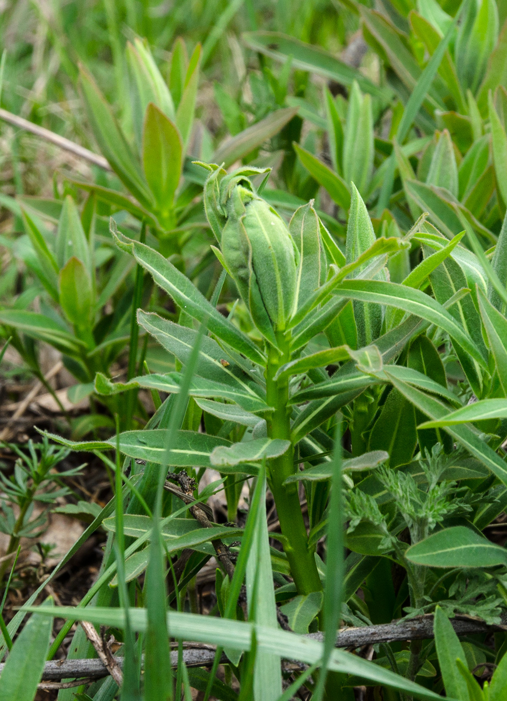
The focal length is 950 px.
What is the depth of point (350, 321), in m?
0.348
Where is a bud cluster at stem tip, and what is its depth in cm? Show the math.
Location: (254, 247)
Opposite edges: (215, 166), (284, 329)
Size in pixels = sqrt((284 - 215)**2 + (329 - 166)**2) = 177 px
Physical size ~ 5.7 cm
Distance from the camera = focal length * physical size / size in pixels = 950 * 5.7 / 177 = 30.6 cm
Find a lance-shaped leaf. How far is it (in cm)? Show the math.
Location: (262, 604)
Opposite edges: (262, 471), (266, 700)
Size in pixels = sqrt((266 - 262)**2 + (700 - 471)**2) = 229 px
Physical size ~ 7.1 cm
Distance from the camera = focal length * physical size / size in pixels = 950 * 7.1 / 229 = 29.5 cm
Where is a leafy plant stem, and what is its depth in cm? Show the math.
Location: (280, 476)
Opposite edges: (270, 348), (303, 594)
Size in pixels = sqrt((303 - 270)**2 + (594 - 348)**2) = 248 px
Physical size ~ 8.6 cm
Distance from the camera = focal length * physical size / size in pixels = 950 * 8.6 / 248 = 32.9 cm
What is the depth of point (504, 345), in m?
0.312
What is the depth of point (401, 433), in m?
0.341
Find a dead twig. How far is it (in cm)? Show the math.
Location: (200, 516)
Opposite edges: (175, 473), (232, 576)
Size in pixels = sqrt((232 - 175)**2 + (576 - 473)**2) = 118 px
Physical size ~ 4.3 cm
Distance from the camera = focal length * physical size / size in pixels = 950 * 4.3 / 118 = 34.6 cm
